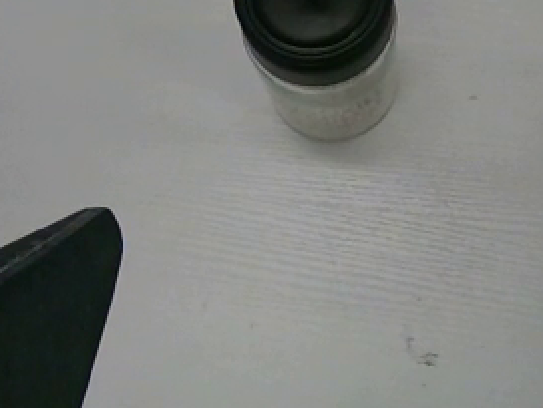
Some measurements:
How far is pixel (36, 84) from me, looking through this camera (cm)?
42 centimetres
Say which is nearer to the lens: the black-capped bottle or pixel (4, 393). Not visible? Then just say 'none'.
Pixel (4, 393)
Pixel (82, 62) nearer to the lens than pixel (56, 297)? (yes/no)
No
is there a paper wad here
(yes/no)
No
